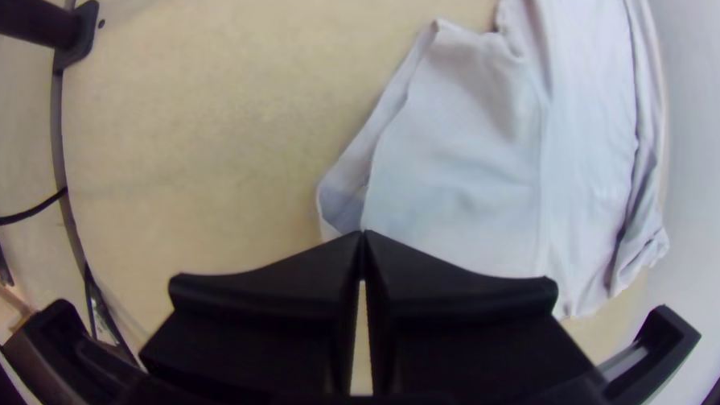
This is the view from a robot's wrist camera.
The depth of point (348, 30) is 126 mm.
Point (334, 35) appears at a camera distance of 126 mm.
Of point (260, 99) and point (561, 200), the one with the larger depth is point (561, 200).
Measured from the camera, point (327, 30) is 124 mm away.
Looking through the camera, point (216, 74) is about 120 mm away.
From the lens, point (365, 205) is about 133 mm away.
